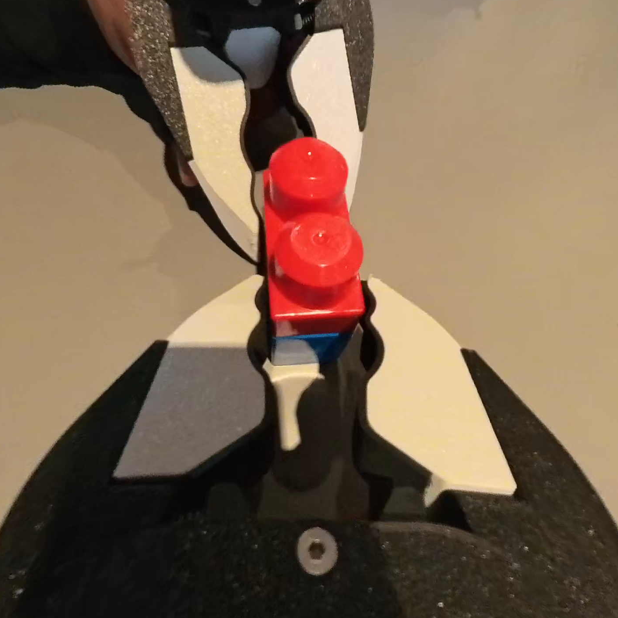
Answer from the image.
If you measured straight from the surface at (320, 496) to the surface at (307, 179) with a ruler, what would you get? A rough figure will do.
5 inches
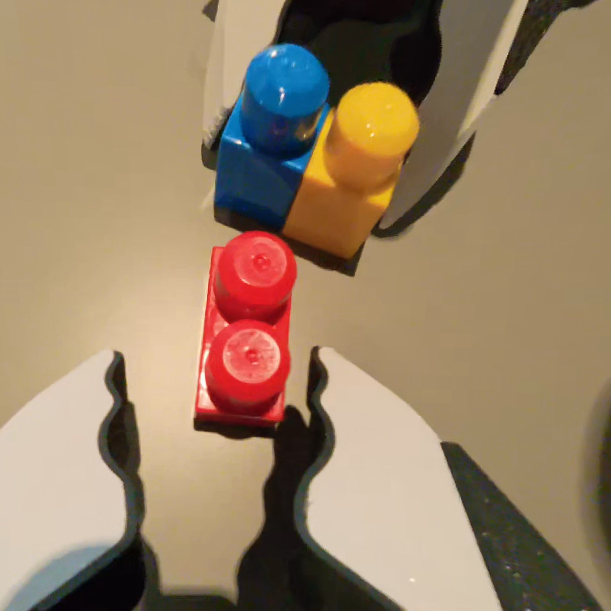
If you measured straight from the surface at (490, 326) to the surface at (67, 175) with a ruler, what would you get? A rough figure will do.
7 inches
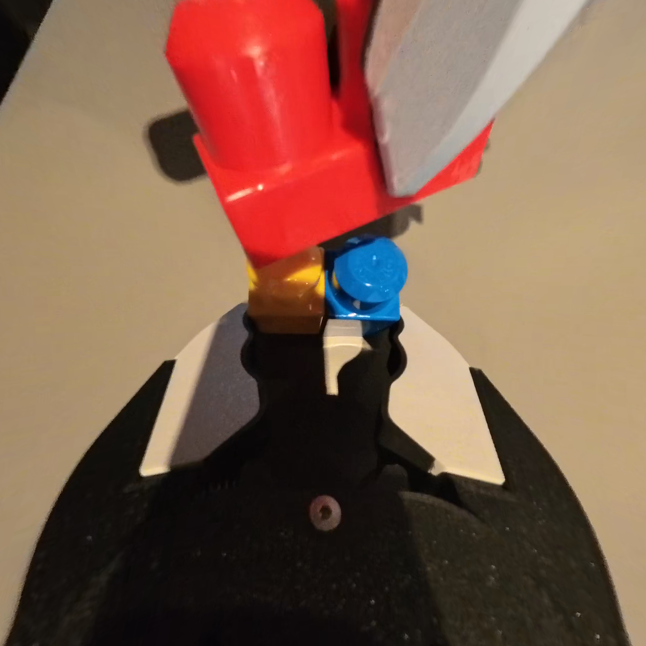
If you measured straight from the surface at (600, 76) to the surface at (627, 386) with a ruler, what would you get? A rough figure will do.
9 inches
